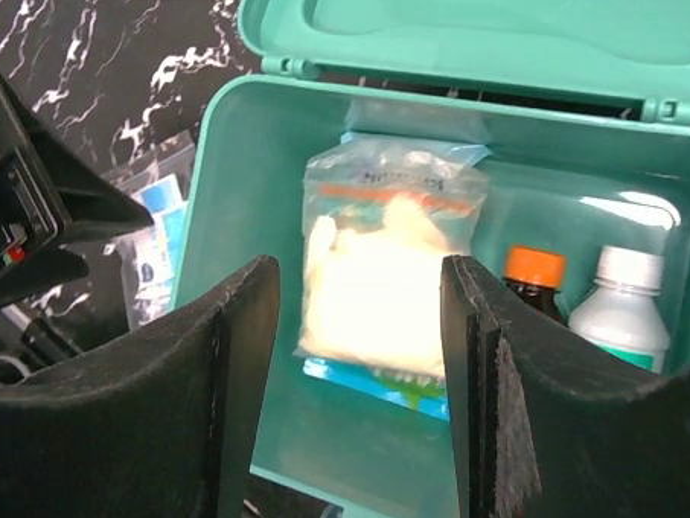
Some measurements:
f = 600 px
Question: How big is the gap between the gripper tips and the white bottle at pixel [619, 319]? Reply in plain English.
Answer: The straight-line distance between the gripper tips and the white bottle at pixel [619, 319] is 16.6 centimetres.

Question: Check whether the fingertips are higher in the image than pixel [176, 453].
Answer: Yes.

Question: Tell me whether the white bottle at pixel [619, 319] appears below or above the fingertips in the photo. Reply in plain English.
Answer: The white bottle at pixel [619, 319] appears below the fingertips in the photo.

